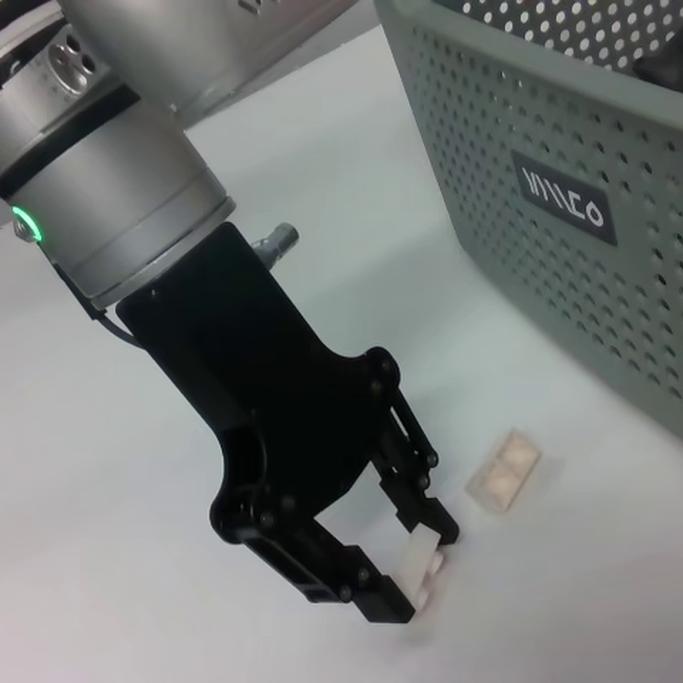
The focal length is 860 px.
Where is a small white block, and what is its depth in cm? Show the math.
Position in the image: (494, 487)
Opposite edges: (480, 504), (531, 442)
Size in the image = sqrt((531 - 480)^2 + (504 - 442)^2) = 80 px
Actual size ≈ 3.3 cm
Distance = focal length * actual size / size in the image = 860 * 3.3 / 80 = 35.5 cm
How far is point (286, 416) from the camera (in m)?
0.256
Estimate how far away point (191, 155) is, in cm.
24.3
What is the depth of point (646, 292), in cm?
28.8
